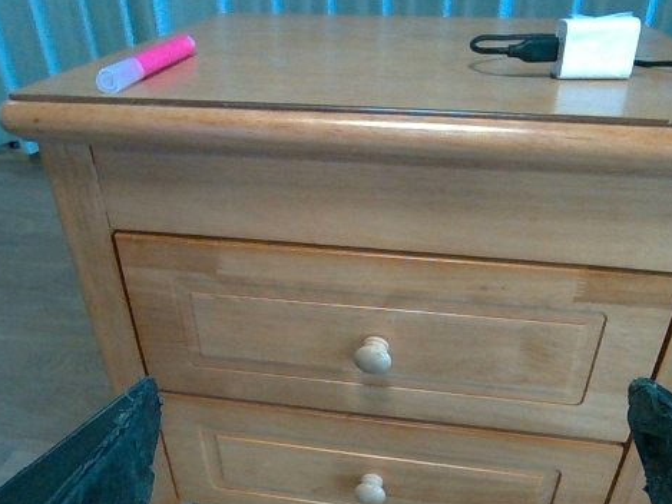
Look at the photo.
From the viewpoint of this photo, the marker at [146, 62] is 38cm away.
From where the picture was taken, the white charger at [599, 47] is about 36cm away.
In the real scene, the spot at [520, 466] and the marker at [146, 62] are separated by 40cm, point to point.
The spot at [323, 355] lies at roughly 41cm from the camera.
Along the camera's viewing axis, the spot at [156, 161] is 35cm out.
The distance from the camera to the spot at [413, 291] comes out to 37cm.
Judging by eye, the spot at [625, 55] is 37cm from the camera.
